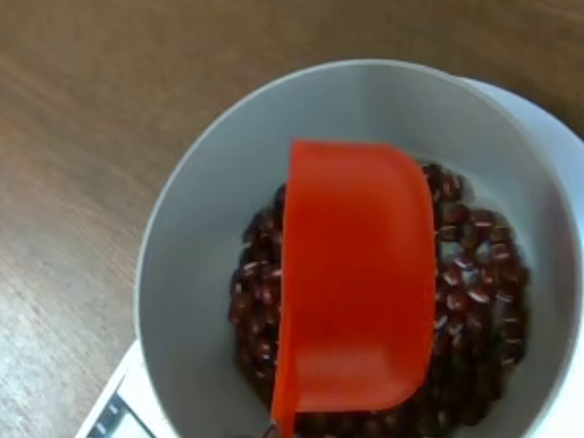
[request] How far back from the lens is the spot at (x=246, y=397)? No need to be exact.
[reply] 20 centimeters
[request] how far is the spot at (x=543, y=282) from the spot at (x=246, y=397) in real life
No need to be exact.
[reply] 9 centimeters
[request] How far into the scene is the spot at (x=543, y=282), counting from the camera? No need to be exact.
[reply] 17 centimeters
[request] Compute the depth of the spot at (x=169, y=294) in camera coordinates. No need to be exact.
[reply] 19 centimeters
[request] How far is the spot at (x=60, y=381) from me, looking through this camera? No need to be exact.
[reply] 30 centimeters
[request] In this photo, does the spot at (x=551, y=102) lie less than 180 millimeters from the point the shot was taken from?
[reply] no
